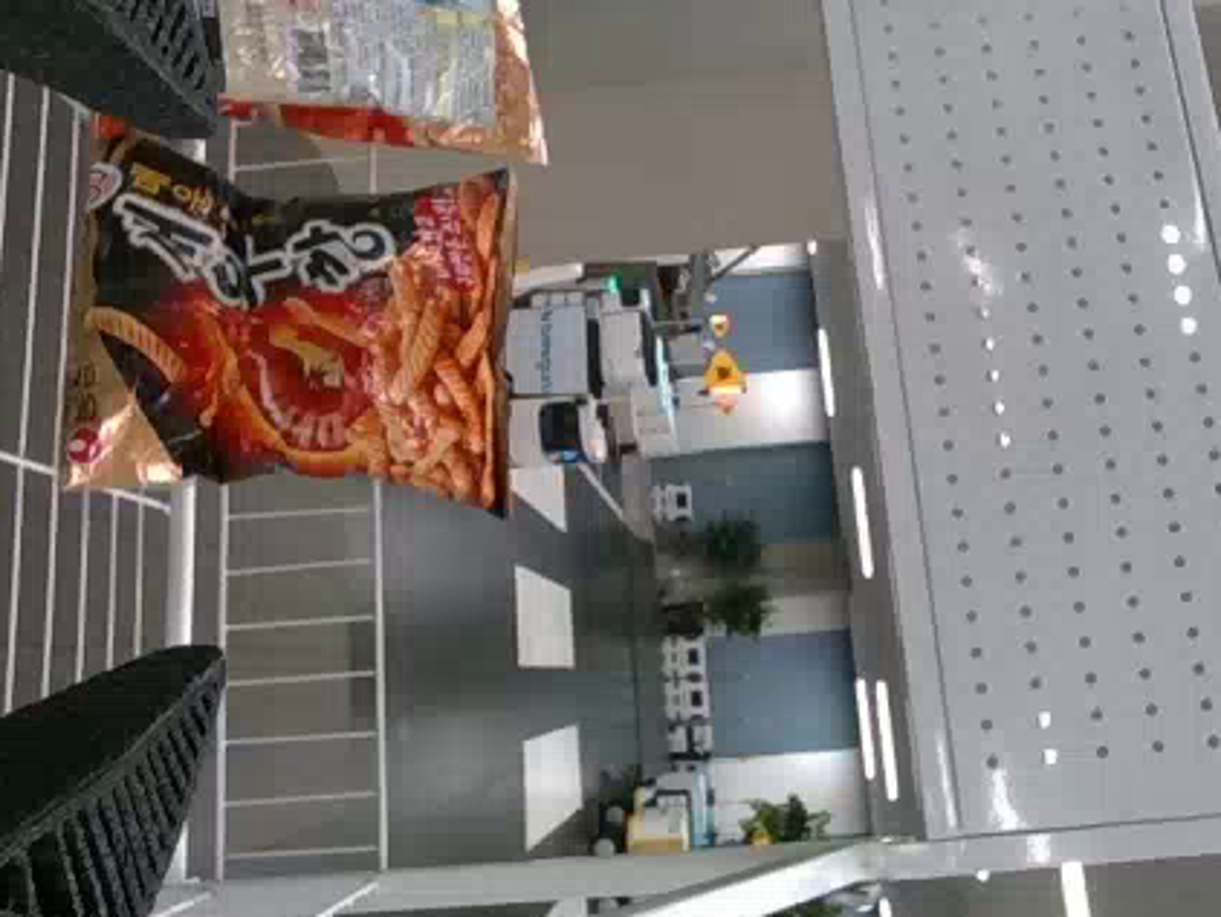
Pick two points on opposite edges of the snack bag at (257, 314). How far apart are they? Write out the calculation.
Physical size ≈ 18.3 cm
Edges: (73, 305), (500, 328)
Size in the image = √((500 - 73)² + (328 - 305)²) = 428 px
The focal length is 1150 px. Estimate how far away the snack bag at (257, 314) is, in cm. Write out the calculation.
Depth = focal length × physical size / size in the image = 1150 × 18.3 / 428 = 49.2 cm
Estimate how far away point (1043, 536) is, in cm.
53.3
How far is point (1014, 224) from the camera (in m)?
0.573
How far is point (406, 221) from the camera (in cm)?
52.5
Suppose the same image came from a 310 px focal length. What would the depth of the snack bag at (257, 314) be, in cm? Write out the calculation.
Depth = focal length × physical size / size in the image = 310 × 18.3 / 428 = 13.3 cm
